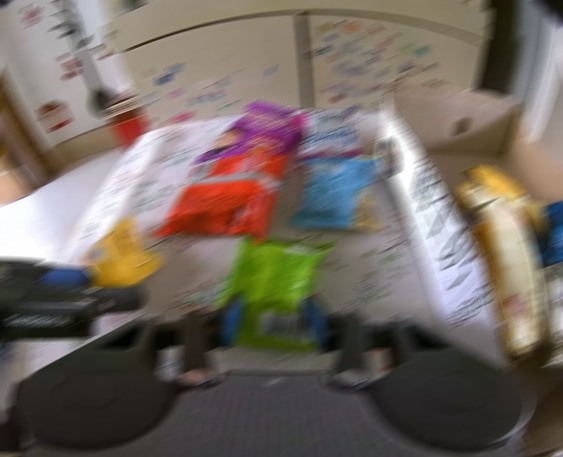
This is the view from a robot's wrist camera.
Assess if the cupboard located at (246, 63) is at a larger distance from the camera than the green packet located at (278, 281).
yes
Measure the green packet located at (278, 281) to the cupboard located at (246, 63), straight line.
approx. 290 mm
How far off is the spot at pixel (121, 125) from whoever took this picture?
approx. 540 mm
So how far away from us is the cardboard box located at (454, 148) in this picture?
approx. 227 mm
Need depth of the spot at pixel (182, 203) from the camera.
approx. 208 mm
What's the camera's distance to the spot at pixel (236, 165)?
approx. 224 mm
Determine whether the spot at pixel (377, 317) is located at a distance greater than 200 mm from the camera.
no
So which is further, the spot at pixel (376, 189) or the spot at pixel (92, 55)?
the spot at pixel (92, 55)
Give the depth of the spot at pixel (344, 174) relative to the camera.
approx. 214 mm
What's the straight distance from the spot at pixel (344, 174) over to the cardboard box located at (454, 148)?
approx. 148 mm
